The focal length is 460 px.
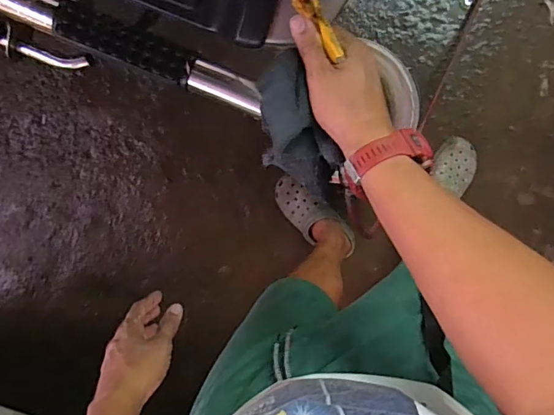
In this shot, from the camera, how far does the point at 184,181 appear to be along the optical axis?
1319mm

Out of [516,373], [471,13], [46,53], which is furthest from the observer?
[471,13]

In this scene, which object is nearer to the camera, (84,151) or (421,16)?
(421,16)

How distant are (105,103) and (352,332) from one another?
99.6 cm

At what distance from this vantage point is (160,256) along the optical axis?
1.379m

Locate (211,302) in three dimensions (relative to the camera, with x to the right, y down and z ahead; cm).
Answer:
(-19.1, 27.3, 138.9)

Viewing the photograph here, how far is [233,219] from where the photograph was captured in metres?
1.336

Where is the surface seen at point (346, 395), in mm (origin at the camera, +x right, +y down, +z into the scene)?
(55, 147, 380)

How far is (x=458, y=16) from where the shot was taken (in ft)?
3.808

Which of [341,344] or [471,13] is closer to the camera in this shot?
[341,344]

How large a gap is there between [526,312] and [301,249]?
101.0 cm

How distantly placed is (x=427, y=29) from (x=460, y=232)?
1001 millimetres

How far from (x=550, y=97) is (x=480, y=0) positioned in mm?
313

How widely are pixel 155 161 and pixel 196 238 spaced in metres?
0.248

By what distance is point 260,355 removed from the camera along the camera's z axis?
0.580 metres

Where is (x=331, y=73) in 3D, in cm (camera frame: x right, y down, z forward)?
(4.9, -12.1, 41.0)

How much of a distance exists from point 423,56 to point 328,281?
2.130 ft

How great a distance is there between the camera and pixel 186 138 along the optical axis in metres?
1.282

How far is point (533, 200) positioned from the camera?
1219 mm

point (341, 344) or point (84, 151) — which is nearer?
point (341, 344)

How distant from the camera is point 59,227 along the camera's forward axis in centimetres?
137.2

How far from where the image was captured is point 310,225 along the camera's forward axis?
127.3 centimetres

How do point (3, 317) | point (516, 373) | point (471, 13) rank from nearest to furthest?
point (516, 373) → point (471, 13) → point (3, 317)
